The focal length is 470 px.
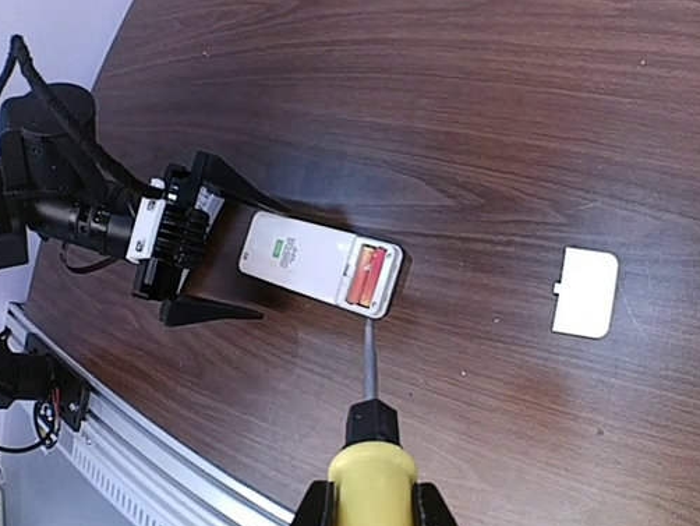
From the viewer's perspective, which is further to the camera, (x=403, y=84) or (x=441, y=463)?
(x=403, y=84)

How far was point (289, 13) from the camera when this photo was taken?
0.459 metres

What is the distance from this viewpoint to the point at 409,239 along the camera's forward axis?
0.346m

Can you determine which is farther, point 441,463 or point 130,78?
point 130,78

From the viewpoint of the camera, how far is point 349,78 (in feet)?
1.317

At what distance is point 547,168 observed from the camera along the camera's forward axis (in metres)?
0.305

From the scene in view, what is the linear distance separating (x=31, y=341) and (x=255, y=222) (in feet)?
1.527

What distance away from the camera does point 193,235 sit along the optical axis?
26.9 cm

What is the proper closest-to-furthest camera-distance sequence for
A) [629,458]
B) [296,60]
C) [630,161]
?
1. [629,458]
2. [630,161]
3. [296,60]

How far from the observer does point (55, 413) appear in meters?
0.514

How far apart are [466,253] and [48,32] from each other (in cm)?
73.1

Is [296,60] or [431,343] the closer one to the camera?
[431,343]

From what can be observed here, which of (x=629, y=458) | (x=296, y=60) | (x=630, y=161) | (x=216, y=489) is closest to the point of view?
(x=629, y=458)

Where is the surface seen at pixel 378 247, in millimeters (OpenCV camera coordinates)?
(21, -11, 342)

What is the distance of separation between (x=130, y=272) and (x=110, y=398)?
14.7cm

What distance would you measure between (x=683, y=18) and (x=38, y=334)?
2.769 feet

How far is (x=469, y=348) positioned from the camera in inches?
12.22

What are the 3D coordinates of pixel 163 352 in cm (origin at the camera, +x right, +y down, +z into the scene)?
(-18.9, 9.1, 45.0)

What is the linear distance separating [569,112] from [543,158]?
4.2 centimetres

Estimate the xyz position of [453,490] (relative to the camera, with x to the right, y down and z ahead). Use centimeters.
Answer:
(7.0, 15.7, 29.5)

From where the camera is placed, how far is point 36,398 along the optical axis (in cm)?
51.0

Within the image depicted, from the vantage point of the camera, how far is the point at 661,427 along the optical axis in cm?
23.9

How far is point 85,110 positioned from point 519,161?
0.301 metres
